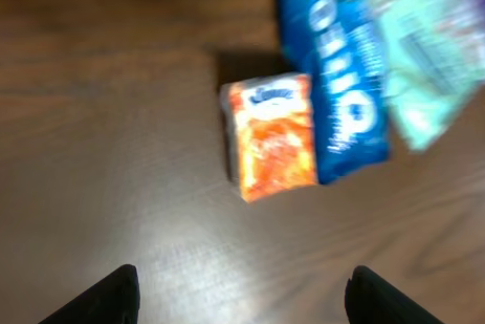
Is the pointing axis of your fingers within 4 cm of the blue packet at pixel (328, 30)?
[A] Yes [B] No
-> [B] No
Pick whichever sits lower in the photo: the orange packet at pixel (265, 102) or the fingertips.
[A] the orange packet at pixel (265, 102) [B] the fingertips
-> [B] the fingertips
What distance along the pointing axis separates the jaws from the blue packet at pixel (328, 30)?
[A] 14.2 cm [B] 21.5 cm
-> [A] 14.2 cm
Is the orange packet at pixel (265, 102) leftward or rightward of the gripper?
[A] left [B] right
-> [B] right
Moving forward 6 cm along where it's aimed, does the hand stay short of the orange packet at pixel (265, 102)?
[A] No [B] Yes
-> [B] Yes
